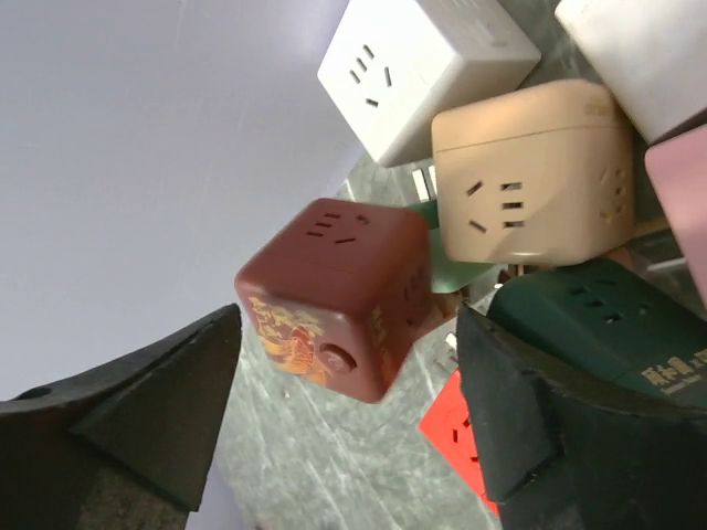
The distance between the lens and the point at <449, 119> is 6.2 inches.
The distance between the lens and the point at <607, 371> is 4.4 inches.
The distance between the lens and the point at <23, 36> is 4.9 inches.
The distance between the lens and the point at <324, 194> is 12.4 inches.
The distance between the lens and the point at <127, 412> is 3.2 inches.
